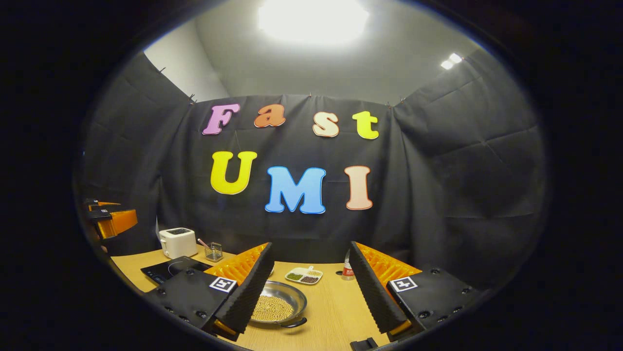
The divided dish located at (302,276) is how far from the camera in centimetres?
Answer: 61.4
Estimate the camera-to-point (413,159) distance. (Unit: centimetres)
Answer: 88.6
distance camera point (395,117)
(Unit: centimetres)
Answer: 110.5
